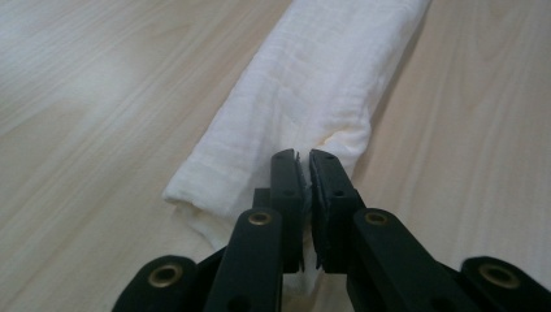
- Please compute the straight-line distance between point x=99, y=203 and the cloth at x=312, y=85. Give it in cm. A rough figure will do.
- About 11 cm
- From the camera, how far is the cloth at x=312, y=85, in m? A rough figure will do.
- About 0.14 m
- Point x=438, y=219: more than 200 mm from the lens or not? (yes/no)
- No
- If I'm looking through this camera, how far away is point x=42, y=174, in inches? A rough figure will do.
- About 5 in
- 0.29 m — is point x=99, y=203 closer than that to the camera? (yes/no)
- Yes
